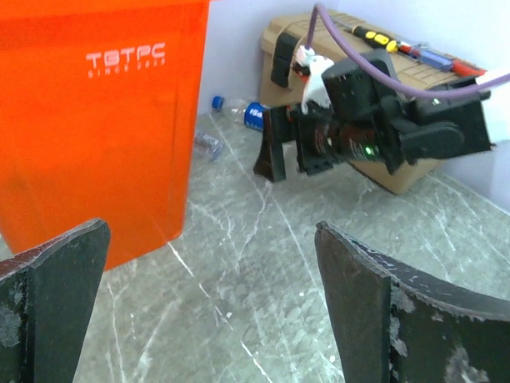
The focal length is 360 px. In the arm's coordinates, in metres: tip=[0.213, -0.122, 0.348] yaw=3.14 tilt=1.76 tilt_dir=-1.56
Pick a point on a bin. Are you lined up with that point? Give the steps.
Bin: pixel (53, 66)
Spot straight below the gripper: below the picture
Offset right in the picture ≈ -0.136 m
Offset up in the picture ≈ 0.187 m
Picture right, in the arm's axes = (cos(yaw), sin(yaw)) = (cos(3.14), sin(3.14)) = (-1.000, 0.002)
Picture up, in the arm's axes = (-sin(yaw), cos(yaw)) = (-0.002, -1.000)
Move = offset right × picture right + offset up × picture up = -0.136 × (-1.000, 0.002) + 0.187 × (-0.002, -1.000) = (0.136, -0.187) m
Goal = tip + move = (0.213, -0.122) + (0.136, -0.187) = (0.349, -0.309) m
Length of the move = √(0.136² + (-0.187)²) = 0.231 m
Lined up (within 0.02 m)? 0.231 ≥ 0.02, so no
